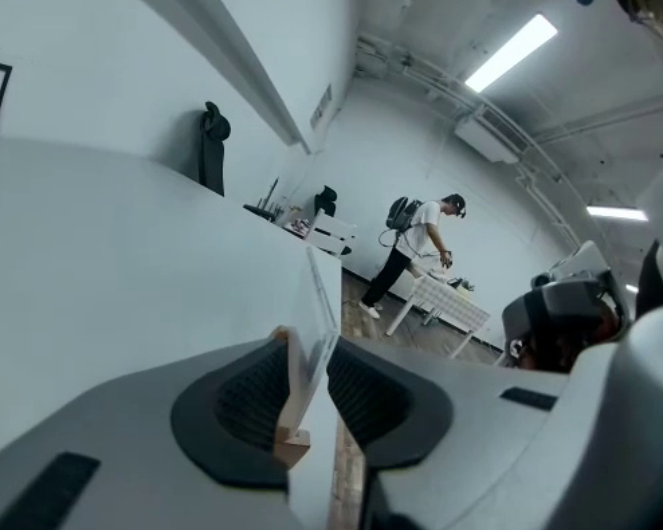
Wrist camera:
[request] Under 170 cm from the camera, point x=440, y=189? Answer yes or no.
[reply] No.
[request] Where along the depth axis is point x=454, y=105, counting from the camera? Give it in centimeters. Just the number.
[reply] 222
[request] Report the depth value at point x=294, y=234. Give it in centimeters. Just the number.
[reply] 213
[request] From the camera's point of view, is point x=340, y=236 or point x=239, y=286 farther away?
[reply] point x=340, y=236
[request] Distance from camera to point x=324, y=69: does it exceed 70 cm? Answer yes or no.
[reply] Yes.
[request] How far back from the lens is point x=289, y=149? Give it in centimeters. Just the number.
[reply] 201
